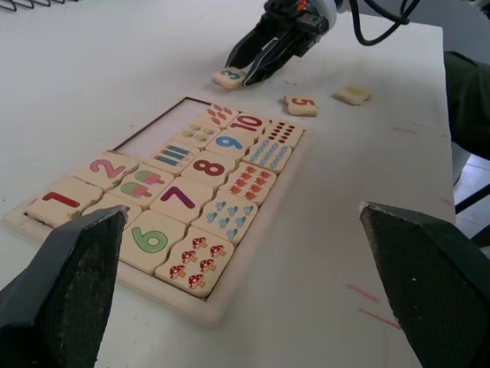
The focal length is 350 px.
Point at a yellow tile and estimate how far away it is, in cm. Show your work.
Location: (65, 202)
Edge pixels: (39, 220), (87, 184)
Apparent size = sqrt((87 - 39)^2 + (220 - 184)^2) = 60 px
Physical size ≈ 3.5 cm
Distance from the camera = focal length * physical size / apparent size = 350 * 3.5 / 60 = 20.4 cm
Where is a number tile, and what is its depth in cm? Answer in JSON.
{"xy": [110, 167], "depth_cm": 22.4}
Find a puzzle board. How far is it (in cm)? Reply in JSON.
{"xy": [202, 193], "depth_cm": 21.2}
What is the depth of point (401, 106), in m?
0.354
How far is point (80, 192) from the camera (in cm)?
20.3
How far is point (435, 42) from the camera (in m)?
0.578
